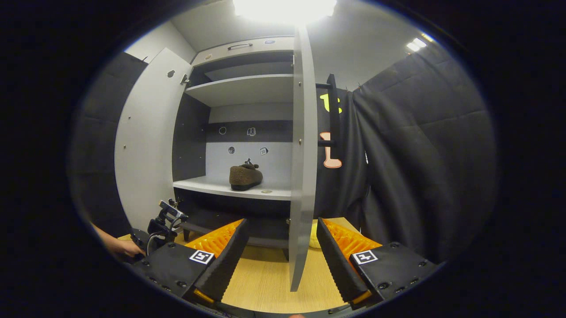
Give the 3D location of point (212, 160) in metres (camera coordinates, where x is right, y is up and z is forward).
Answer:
(-0.386, 0.014, 0.704)

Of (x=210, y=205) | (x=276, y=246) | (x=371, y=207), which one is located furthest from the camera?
(x=371, y=207)

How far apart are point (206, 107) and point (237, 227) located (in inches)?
30.30

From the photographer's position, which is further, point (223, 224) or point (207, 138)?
point (207, 138)

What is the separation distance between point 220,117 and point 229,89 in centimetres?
23.6

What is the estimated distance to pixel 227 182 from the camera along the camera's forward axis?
60.1cm

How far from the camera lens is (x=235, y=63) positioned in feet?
1.54

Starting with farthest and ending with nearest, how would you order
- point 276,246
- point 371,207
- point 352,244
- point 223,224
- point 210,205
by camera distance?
point 371,207 → point 210,205 → point 223,224 → point 276,246 → point 352,244

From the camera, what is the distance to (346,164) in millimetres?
1130

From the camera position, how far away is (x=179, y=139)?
47.0 centimetres

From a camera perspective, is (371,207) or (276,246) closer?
(276,246)

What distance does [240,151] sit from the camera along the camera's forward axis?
27.52 inches

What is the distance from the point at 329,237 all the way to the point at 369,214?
1.17m

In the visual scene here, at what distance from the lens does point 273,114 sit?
0.68 metres

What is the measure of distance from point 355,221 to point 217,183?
47.82 inches

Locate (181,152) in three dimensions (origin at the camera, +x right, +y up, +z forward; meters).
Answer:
(-0.441, 0.048, 0.495)

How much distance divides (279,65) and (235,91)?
24.9cm

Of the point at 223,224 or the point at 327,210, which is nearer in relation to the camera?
the point at 223,224

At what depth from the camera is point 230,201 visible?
658 millimetres

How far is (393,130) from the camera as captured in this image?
0.73 metres

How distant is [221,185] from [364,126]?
120.6 cm

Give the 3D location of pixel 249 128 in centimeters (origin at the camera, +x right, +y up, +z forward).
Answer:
(-17.5, 19.6, 69.4)

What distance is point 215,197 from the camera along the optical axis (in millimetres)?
659
